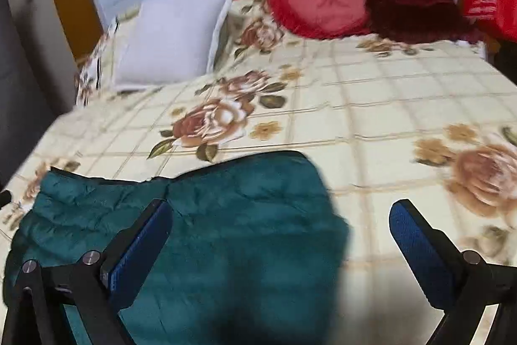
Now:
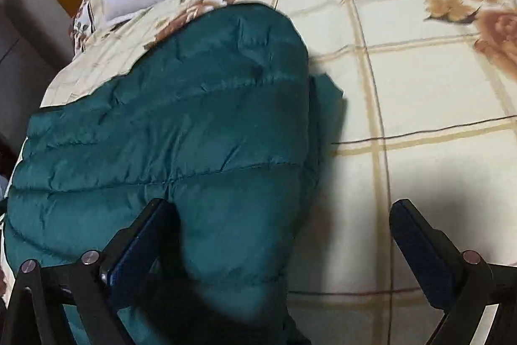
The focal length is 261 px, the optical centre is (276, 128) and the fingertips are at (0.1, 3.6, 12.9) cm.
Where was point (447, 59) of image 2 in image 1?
[424, 198]
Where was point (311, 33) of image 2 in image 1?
[324, 166]
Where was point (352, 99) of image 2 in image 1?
[355, 228]
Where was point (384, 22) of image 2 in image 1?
[381, 163]
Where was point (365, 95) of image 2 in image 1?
[365, 226]
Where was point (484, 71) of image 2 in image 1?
[450, 208]
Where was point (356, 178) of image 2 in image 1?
[356, 284]
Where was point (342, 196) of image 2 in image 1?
[346, 296]
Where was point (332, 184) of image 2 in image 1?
[338, 287]
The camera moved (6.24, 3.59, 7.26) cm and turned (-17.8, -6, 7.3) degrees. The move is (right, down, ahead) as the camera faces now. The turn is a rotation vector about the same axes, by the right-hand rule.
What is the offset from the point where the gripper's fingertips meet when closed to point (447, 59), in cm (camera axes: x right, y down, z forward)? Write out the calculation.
In image 1: (424, 198)
Lens distortion: too large to triangulate
Estimated depth ≈ 18.1 cm
Right of the camera ≈ 14.5 cm
Down from the camera ≈ -5.9 cm
Offset = (right, down, depth) - fingertips = (14.5, -5.9, 18.1) - (0.1, 3.6, 12.9) = (14.4, -9.5, 5.2) cm
If I closed now, would that point be between the fingertips? no
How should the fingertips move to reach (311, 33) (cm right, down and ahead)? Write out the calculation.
In image 1: (324, 166)
Lens distortion: too large to triangulate
Estimated depth ≈ 26.3 cm
Right of the camera ≈ 3.7 cm
Down from the camera ≈ -10.1 cm
Offset = (right, down, depth) - fingertips = (3.7, -10.1, 26.3) - (0.1, 3.6, 12.9) = (3.6, -13.7, 13.4) cm
If I closed now, would that point be between the fingertips? no
